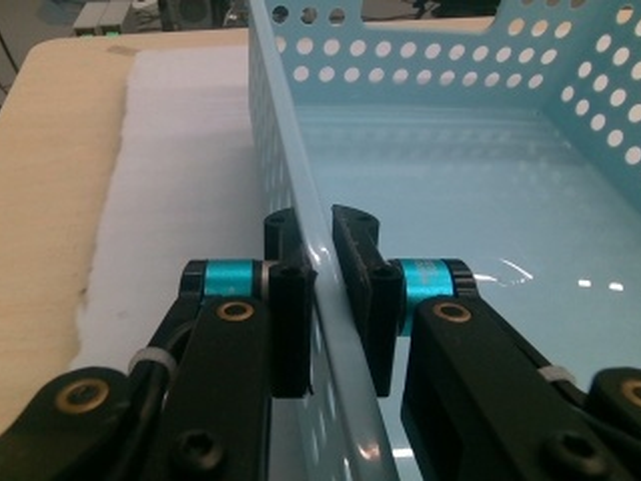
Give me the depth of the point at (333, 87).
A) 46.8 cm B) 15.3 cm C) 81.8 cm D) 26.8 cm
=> D) 26.8 cm
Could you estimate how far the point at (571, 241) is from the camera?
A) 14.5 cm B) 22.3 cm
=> B) 22.3 cm
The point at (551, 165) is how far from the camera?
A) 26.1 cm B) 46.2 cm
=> A) 26.1 cm
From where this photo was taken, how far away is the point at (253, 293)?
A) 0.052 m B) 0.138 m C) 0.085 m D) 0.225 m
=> C) 0.085 m
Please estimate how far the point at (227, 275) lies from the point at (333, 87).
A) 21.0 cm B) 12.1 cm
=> A) 21.0 cm
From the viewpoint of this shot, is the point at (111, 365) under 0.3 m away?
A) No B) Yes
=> B) Yes
